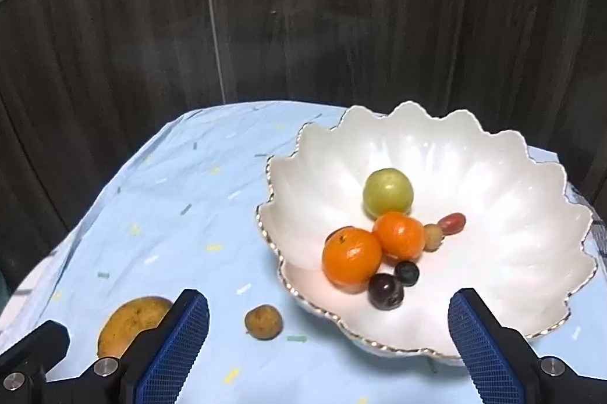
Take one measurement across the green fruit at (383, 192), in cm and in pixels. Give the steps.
Actual span ≈ 4.5 cm
Edges: (363, 195), (413, 188)
Apparent span = √((413 − 363)² + (195 − 188)²) = 50 px
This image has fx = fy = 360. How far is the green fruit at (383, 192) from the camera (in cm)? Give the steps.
Depth = focal length × actual span ÷ apparent span = 360 × 4.5 ÷ 50 = 32.4 cm
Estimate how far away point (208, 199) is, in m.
0.364
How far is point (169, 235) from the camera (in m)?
0.325
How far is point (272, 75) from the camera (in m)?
0.562
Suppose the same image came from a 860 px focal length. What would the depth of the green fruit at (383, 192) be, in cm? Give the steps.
Depth = focal length × actual span ÷ apparent span = 860 × 4.5 ÷ 50 = 77.4 cm
